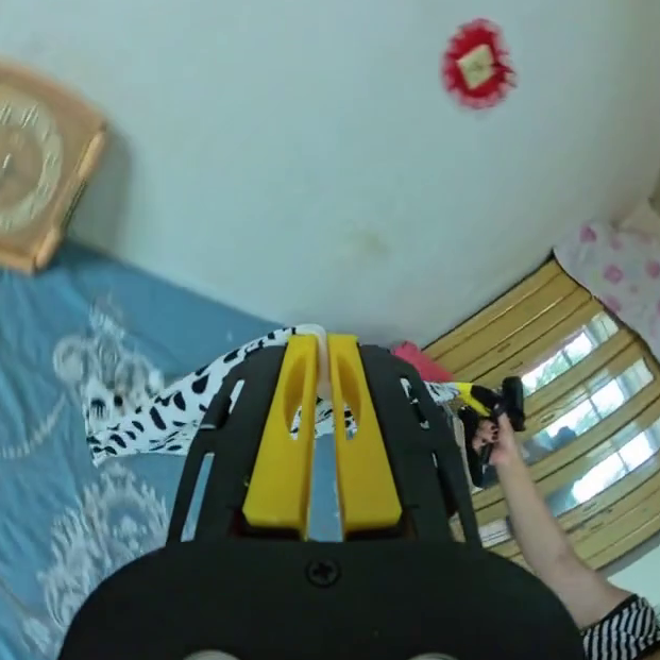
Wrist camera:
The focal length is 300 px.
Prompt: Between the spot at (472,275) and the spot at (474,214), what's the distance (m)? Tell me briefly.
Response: Estimated: 0.504 m.

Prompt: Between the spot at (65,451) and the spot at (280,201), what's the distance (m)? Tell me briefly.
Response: Estimated: 0.798 m.

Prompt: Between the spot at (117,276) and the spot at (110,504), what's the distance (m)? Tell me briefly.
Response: Estimated: 0.584 m.

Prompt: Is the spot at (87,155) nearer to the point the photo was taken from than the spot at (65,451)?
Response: no

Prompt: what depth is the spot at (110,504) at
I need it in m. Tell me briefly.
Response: Looks like 0.391 m.

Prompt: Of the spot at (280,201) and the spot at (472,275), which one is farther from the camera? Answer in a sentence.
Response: The more distant is the spot at (472,275).

